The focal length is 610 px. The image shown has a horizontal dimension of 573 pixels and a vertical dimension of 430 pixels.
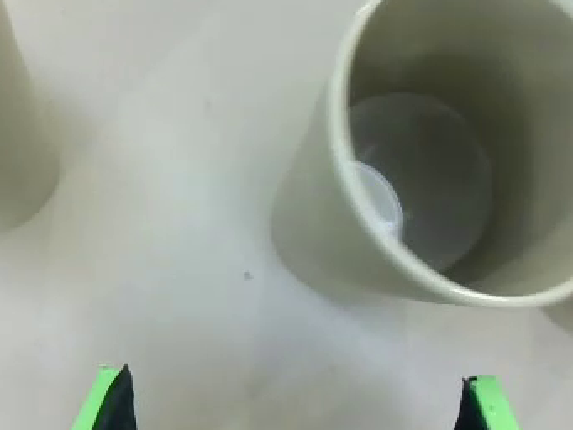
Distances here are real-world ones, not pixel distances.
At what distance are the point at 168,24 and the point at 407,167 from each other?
0.463ft

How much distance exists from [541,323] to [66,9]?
301mm

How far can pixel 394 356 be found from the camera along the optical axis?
0.938ft

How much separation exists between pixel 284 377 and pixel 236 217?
0.079 metres

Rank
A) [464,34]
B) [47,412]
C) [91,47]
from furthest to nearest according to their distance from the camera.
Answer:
[91,47] > [47,412] > [464,34]

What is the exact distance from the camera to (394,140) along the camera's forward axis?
29.8 centimetres

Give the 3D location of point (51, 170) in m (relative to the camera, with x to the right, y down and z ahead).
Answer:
(-0.103, -0.019, 0.248)

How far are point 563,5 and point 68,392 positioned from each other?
250 millimetres

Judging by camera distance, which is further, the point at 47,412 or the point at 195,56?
the point at 195,56

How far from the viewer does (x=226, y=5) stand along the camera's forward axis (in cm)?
29.7

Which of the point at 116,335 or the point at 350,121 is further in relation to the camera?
the point at 350,121

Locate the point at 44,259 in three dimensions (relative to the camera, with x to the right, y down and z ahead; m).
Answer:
(-0.112, 0.021, 0.264)

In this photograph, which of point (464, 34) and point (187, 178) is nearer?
point (464, 34)

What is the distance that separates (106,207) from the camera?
272 mm

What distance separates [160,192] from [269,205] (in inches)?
2.06

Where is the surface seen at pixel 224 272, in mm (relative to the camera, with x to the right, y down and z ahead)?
(-29, 27, 278)

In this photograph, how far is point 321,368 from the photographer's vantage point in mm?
279

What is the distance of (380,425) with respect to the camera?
280 millimetres

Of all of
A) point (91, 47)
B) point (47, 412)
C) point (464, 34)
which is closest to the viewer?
point (464, 34)

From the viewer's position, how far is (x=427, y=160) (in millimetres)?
301

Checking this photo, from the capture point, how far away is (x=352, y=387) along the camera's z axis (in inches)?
11.03

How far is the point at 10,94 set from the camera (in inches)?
6.16

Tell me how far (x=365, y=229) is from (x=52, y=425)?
201mm
